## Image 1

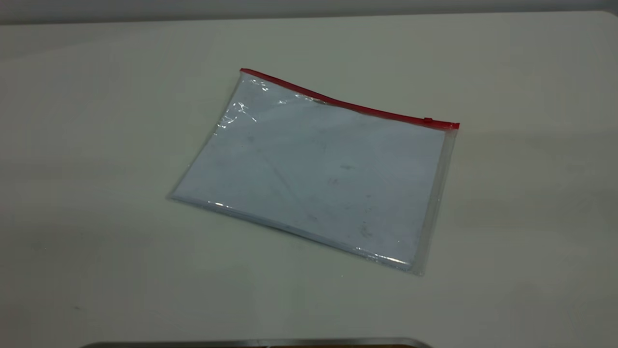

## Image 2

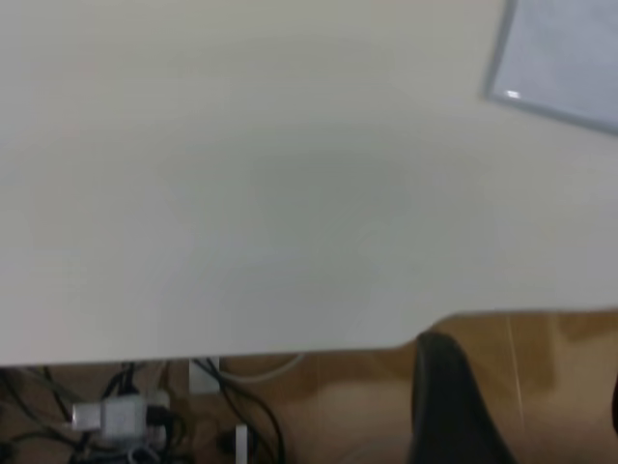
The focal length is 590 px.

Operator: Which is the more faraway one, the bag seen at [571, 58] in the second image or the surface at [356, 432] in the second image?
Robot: The surface at [356, 432] in the second image is the farther one.
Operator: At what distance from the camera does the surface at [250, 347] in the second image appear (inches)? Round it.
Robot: Maybe 18 in.
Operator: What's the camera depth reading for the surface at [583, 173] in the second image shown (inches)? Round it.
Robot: 19 in from the camera.
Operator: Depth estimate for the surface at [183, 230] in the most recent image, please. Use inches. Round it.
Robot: Roughly 18 in.
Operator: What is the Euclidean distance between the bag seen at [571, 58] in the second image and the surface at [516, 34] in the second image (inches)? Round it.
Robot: Around 2 in.
